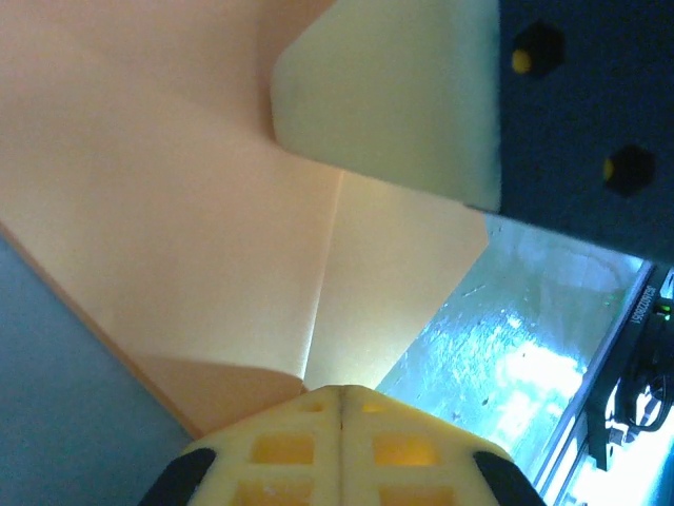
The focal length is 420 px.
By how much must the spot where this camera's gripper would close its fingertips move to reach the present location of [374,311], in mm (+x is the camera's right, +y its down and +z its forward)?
(8, -16, 5)

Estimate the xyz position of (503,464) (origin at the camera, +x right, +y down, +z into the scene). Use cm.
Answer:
(2.4, 3.1, 6.0)

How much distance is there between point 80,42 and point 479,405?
15.1 cm

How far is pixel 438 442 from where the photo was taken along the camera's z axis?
0.067 m

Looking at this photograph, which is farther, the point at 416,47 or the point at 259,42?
the point at 259,42

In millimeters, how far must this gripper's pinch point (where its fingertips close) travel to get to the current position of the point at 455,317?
48

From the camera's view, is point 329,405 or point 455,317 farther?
point 455,317

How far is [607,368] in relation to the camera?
26.0cm

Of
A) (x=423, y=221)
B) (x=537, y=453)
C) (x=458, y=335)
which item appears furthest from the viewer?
(x=537, y=453)

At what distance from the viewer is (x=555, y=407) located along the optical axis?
0.208 m

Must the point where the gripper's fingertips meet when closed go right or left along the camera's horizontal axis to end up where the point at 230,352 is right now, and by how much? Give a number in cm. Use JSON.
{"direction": "left", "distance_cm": 2.0}

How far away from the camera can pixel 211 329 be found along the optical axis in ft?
0.235

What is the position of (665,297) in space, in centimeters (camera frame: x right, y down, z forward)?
(24.8, 3.4, 30.9)

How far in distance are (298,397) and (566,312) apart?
0.163 m

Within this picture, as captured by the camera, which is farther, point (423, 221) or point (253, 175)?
point (423, 221)

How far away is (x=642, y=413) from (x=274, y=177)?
12.66 inches

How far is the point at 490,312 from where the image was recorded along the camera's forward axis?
0.467 feet

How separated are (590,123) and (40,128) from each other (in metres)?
0.066

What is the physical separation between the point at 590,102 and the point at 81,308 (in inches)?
2.72

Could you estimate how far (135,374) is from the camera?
0.064m

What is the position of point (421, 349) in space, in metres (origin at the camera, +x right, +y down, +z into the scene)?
(0.024, 0.027, 0.117)

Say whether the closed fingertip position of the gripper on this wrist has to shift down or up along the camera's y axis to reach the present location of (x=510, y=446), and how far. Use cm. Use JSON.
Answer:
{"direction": "down", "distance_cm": 5.2}

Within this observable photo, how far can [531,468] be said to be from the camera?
0.196 m

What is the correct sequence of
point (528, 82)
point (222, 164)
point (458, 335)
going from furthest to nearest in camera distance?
point (458, 335)
point (222, 164)
point (528, 82)

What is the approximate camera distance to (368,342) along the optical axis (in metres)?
0.100

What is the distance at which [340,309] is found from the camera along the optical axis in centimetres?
9.2

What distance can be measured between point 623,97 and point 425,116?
21 millimetres
